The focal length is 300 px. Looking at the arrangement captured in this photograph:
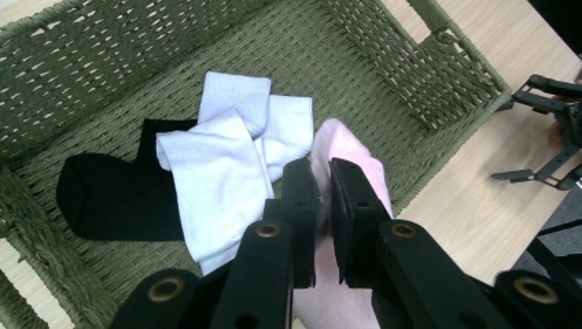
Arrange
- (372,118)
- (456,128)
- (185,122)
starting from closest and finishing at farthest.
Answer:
(456,128)
(185,122)
(372,118)

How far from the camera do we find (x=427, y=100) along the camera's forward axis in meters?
0.332

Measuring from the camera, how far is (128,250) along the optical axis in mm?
277

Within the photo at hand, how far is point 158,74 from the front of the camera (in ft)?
1.026

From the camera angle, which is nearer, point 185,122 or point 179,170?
point 179,170

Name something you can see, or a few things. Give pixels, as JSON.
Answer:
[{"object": "pink sock", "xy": [342, 144]}]

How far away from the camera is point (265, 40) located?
1.132 feet

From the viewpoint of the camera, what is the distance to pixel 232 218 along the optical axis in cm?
26.6

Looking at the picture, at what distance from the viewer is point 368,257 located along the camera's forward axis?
8.0 cm

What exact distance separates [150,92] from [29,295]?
21.2 centimetres

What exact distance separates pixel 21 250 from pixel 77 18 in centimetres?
16.9

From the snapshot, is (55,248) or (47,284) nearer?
(47,284)

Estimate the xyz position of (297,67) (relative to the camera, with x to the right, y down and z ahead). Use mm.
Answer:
(7, -113, 346)

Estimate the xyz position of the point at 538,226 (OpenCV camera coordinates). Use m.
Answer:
(0.315, 0.079, 0.376)

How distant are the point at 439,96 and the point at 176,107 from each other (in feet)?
0.911

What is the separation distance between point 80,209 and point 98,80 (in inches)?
4.63

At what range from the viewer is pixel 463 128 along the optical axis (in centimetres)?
26.5

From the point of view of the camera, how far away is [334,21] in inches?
14.45
